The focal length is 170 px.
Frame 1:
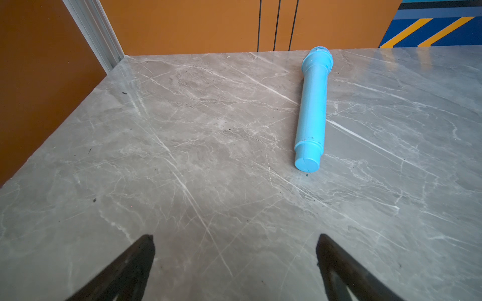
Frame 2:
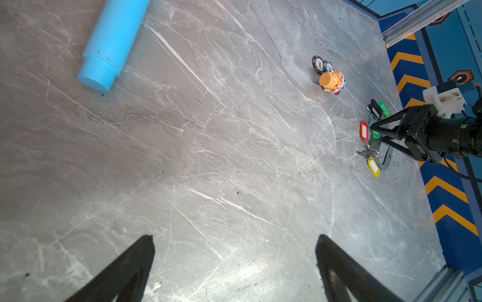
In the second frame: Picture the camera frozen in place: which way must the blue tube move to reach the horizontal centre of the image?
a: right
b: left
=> a
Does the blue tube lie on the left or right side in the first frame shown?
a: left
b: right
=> b
